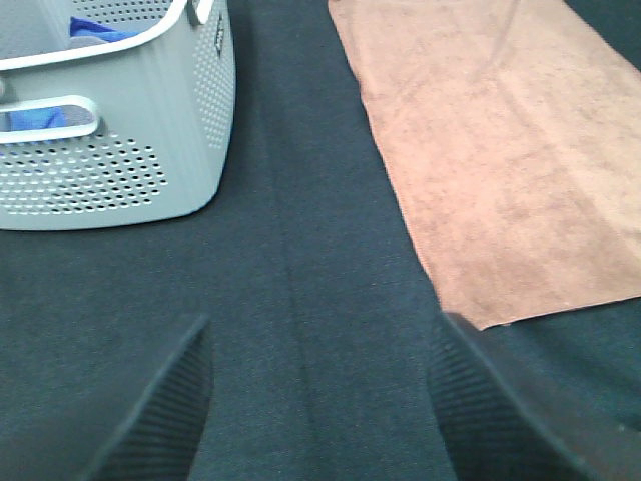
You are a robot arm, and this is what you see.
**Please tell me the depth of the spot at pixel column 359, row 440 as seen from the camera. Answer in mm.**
The spot at pixel column 359, row 440 sits about 337 mm away.

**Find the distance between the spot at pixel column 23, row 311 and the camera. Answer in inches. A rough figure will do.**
Looks like 16 in.

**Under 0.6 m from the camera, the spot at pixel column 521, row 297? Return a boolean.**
true

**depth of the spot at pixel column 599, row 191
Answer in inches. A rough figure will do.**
About 18 in from the camera.

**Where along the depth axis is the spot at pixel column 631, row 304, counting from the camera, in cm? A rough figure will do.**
It's roughly 39 cm from the lens.

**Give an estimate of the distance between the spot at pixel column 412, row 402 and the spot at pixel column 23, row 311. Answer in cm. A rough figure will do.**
It's about 32 cm.

